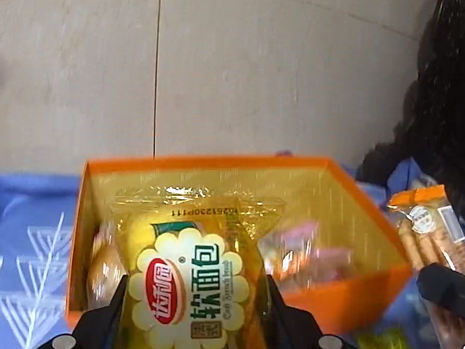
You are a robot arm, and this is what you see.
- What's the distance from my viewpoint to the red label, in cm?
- 9.3cm
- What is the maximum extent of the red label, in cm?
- 2.0cm
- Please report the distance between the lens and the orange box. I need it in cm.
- 45.3cm
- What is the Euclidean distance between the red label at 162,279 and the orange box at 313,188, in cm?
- 40.8cm
